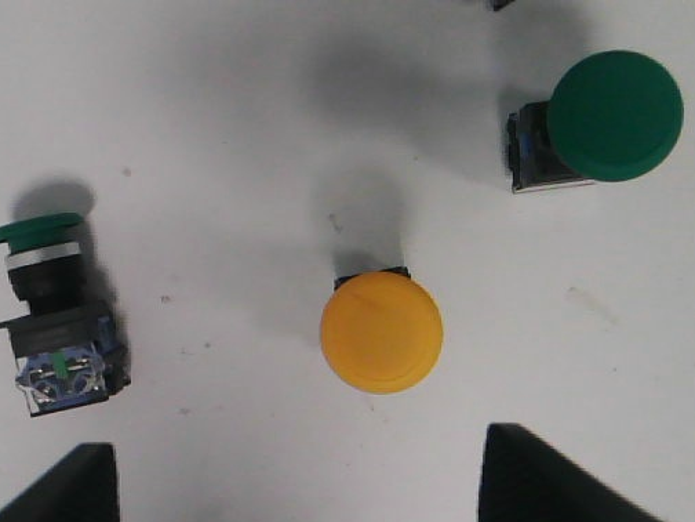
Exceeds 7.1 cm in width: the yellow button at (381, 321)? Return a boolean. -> False
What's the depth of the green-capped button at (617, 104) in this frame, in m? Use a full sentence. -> Relative to the camera, the green-capped button at (617, 104) sits at a depth of 0.21 m.
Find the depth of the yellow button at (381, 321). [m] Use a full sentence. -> The z-distance from the camera to the yellow button at (381, 321) is 0.21 m.
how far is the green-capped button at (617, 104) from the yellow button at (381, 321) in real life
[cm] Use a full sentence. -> From the yellow button at (381, 321) to the green-capped button at (617, 104) it is 10 cm.
